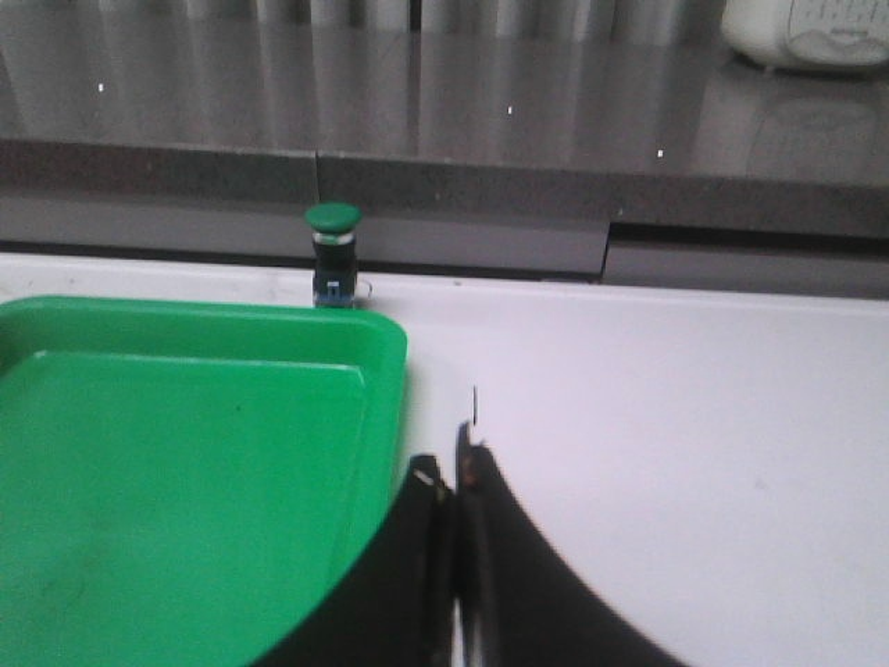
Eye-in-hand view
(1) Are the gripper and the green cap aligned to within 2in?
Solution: no
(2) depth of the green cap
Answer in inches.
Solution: about 18.1in
